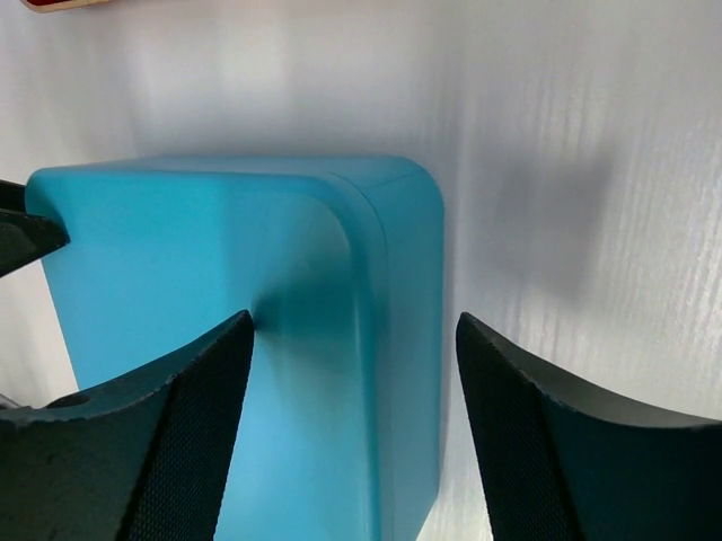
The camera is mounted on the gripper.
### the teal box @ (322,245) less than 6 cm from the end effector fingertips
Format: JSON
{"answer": true}

